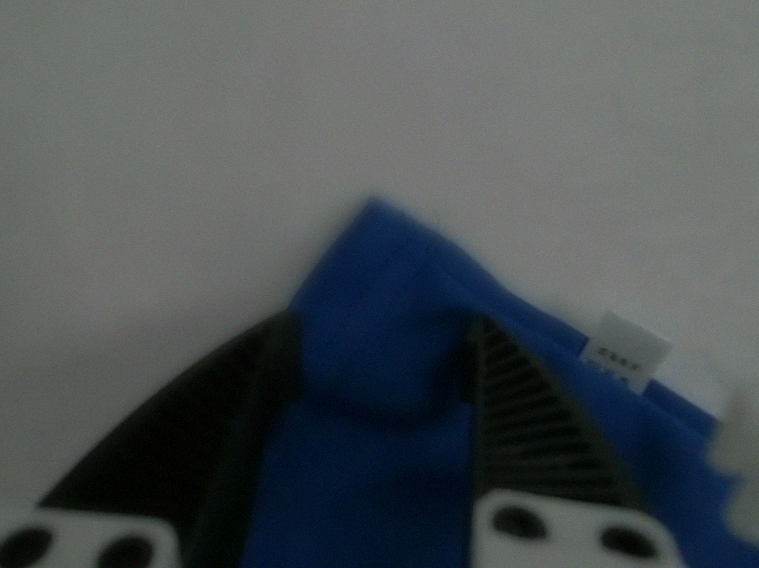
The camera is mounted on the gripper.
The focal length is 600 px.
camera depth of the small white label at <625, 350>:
13.8 cm
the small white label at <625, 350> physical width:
1.6 cm
